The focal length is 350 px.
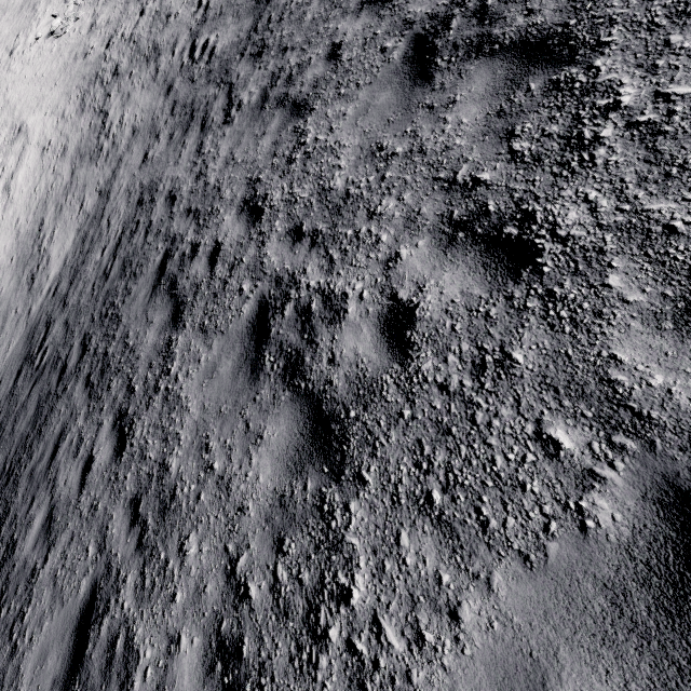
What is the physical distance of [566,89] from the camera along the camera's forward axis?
9.68 feet

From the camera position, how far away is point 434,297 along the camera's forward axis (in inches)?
115

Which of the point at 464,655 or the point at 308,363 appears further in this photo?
the point at 308,363

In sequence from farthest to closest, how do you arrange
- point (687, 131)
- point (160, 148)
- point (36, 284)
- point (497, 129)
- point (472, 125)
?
point (36, 284) → point (160, 148) → point (472, 125) → point (497, 129) → point (687, 131)

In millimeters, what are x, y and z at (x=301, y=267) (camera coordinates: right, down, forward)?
(-537, -961, 4242)

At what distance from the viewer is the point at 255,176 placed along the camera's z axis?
605 centimetres

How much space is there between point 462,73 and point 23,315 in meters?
17.0

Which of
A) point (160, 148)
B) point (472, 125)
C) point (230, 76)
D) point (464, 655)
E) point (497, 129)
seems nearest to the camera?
point (464, 655)

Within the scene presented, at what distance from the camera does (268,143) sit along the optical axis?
6.27 meters

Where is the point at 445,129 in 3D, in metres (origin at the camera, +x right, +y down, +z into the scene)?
(1.06, -2.29, 3.66)

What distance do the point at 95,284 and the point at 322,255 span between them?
345 inches

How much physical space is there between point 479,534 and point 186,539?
10.0 feet

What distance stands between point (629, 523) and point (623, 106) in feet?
9.48

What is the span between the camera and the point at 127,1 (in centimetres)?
1934

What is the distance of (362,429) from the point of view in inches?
113

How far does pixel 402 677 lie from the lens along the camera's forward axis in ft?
6.72

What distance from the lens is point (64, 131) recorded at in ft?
58.1

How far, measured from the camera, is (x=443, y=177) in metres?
3.41

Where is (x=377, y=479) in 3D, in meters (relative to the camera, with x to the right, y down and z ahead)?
(0.24, 1.02, 2.62)

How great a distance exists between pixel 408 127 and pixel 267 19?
830cm

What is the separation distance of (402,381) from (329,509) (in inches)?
46.1

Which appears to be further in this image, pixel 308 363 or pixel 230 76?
pixel 230 76

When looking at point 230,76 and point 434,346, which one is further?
point 230,76
